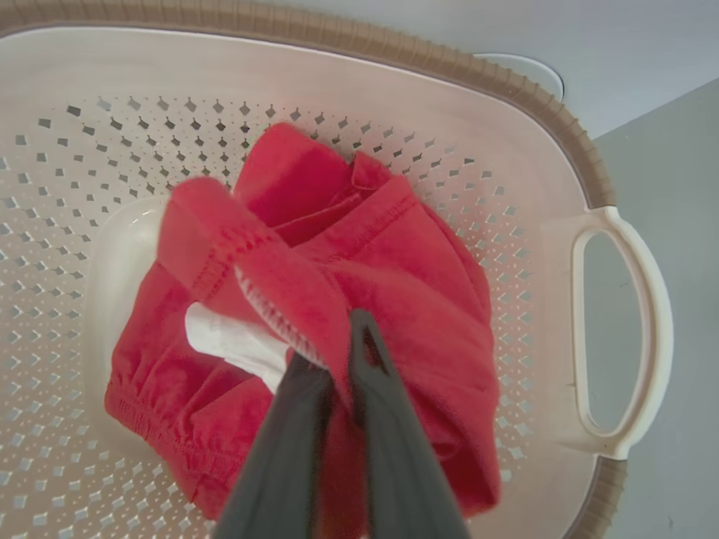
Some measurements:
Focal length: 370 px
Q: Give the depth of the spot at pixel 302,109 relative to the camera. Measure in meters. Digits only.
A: 0.162
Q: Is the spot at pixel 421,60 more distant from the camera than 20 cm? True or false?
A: false
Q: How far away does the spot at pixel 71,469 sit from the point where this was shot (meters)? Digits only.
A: 0.185
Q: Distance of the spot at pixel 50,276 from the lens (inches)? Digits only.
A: 7.8
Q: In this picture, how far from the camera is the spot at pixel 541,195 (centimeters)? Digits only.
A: 16.1
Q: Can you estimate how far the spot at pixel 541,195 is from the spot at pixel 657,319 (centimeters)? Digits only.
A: 6.5
